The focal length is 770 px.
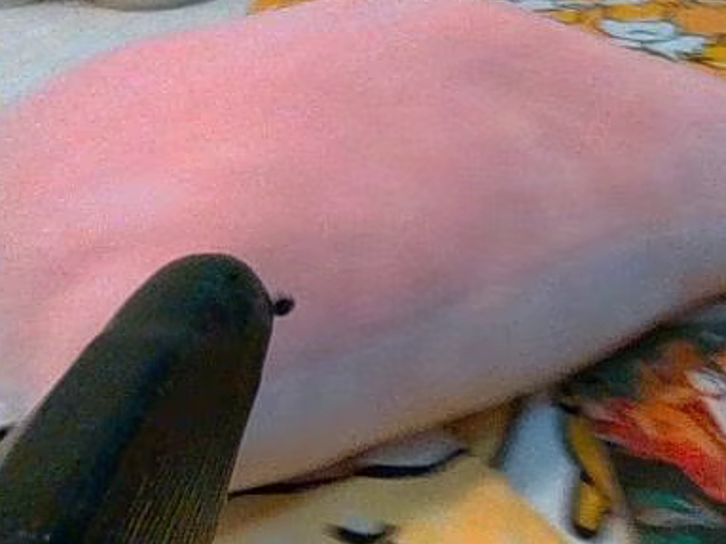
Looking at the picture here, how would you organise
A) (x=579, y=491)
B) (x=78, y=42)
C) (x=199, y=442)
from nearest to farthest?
(x=199, y=442)
(x=579, y=491)
(x=78, y=42)

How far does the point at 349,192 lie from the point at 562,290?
0.294ft

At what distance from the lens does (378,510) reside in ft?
0.837

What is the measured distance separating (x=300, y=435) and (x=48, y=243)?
0.084 meters

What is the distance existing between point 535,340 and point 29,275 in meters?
0.160

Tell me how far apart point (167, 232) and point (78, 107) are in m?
0.090

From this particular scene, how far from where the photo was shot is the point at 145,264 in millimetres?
197

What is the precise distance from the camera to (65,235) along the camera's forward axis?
21.3 centimetres

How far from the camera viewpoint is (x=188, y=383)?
0.077m

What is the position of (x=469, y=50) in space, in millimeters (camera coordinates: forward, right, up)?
(287, 40, 84)

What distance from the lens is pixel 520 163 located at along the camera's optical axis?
0.869ft

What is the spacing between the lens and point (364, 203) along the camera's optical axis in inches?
9.04

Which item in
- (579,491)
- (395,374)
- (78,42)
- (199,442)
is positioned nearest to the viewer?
(199,442)

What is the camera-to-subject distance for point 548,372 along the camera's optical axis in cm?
29.2

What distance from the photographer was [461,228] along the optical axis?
244 millimetres

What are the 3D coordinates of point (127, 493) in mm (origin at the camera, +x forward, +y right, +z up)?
(65, -19, -18)

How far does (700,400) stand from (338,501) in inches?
6.61

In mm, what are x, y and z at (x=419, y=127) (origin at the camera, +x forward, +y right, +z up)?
(255, 19, 48)

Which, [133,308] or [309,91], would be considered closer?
[133,308]

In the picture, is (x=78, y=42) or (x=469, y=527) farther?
(x=78, y=42)

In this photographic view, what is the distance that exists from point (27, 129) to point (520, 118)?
170 millimetres

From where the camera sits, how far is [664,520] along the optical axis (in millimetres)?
274
